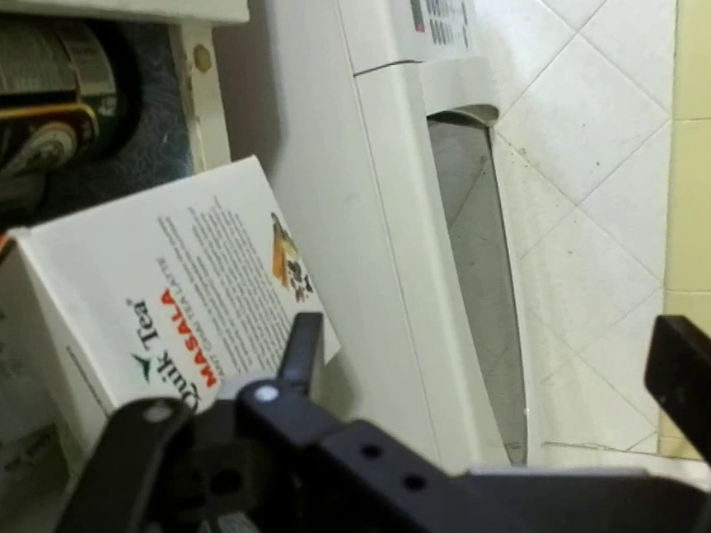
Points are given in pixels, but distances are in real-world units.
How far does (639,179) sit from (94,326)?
507 millimetres

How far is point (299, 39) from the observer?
0.347 meters

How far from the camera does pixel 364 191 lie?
1.180 feet

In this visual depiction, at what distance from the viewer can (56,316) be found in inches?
6.41

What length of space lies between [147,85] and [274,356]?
0.141 m

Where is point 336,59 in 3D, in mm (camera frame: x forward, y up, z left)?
(342, 117, 11)

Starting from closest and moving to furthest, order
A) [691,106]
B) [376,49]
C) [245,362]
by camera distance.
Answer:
[245,362], [376,49], [691,106]

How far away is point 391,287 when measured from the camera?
0.372 meters

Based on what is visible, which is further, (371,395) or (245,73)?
(371,395)

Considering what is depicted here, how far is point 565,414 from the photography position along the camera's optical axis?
2.067 ft

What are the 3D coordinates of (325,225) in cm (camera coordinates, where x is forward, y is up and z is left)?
(37.7, 2.6, 1.9)

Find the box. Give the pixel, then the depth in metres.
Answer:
(191, 276), 0.204 metres

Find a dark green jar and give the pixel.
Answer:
[18, 95]

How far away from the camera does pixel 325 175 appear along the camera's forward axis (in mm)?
366

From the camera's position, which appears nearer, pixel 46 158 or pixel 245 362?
pixel 245 362

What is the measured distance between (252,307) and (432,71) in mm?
207

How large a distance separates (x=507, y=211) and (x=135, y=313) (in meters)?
0.462

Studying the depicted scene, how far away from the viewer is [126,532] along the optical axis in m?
0.081

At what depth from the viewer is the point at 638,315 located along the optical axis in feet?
1.901
